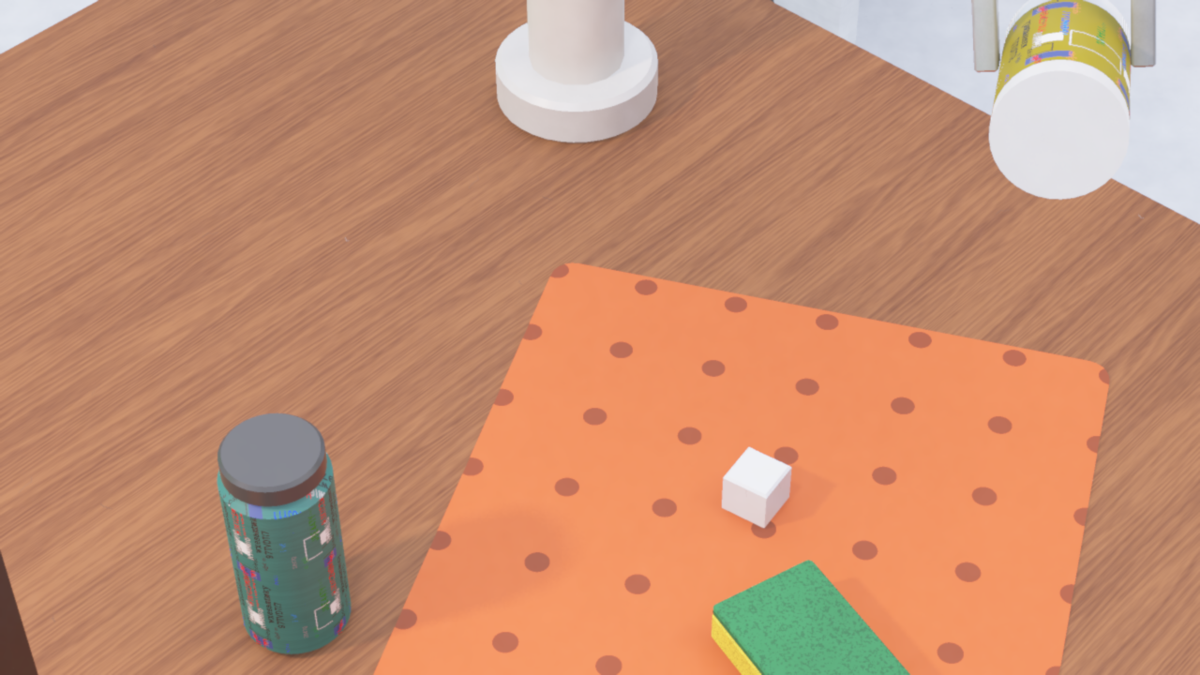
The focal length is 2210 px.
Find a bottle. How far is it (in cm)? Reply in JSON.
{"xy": [1062, 97], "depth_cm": 105.4}
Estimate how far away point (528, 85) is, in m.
1.53
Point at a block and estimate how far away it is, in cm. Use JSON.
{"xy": [756, 487], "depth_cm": 126.8}
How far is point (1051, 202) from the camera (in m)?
1.49
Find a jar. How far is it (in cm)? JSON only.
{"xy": [284, 532], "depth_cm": 114.5}
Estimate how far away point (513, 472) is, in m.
1.32
